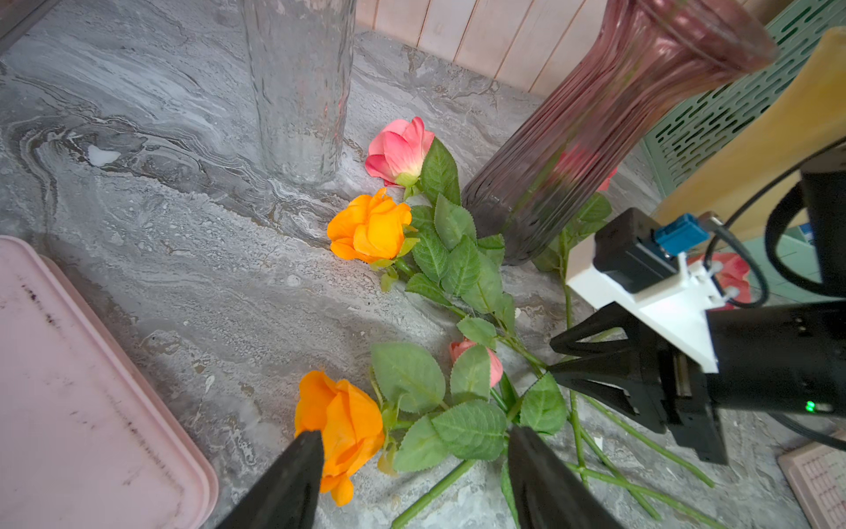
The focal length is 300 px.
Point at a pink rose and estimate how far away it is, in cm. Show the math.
Location: (398, 151)
Endpoints: (374, 139), (424, 158)
Apparent size = √((424 - 374)² + (158 - 139)²) = 53 px
Real size ≈ 5.1 cm
Depth = focal length · real size / apparent size = 300 · 5.1 / 53 = 28.9 cm
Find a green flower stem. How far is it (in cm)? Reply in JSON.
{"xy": [459, 471], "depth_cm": 21.3}
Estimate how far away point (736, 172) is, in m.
0.26
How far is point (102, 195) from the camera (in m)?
0.23
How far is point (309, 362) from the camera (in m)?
0.22
